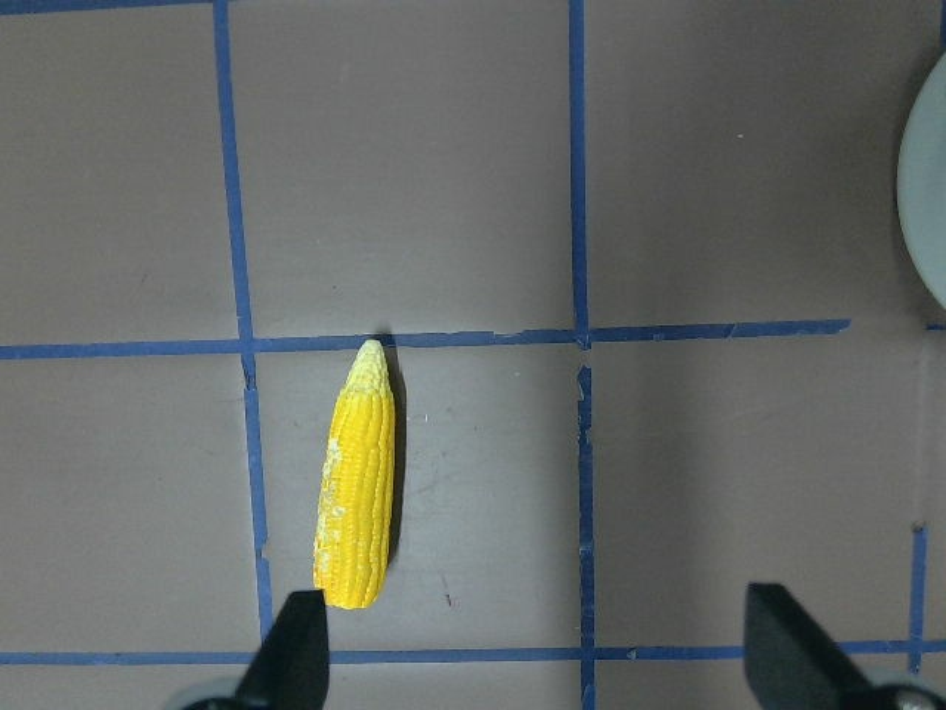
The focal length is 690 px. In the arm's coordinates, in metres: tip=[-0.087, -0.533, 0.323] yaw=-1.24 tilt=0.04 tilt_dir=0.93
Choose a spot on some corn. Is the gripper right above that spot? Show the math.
Corn: at (352, 528)
Where the gripper would land: (509, 402)
Error right in the picture: about -0.106 m
Error up in the picture: about -0.078 m
Picture right, in the arm's axes = (cos(yaw), sin(yaw)) = (cos(-1.24), sin(-1.24)) = (0.325, -0.946)
Picture up, in the arm's axes = (-sin(yaw), cos(yaw)) = (0.946, 0.325)
Move = error right * picture right + error up * picture up = -0.106 * (0.325, -0.946) + (-0.078) * (0.946, 0.325) = (-0.108, 0.075) m
Target = tip + move = (-0.087, -0.533) + (-0.108, 0.075) = (-0.195, -0.458) m
Distance to move = sqrt((-0.108)^2 + 0.075^2) = 0.131 m
Lined up (within 0.02 m)? 0.131 >= 0.02, so no
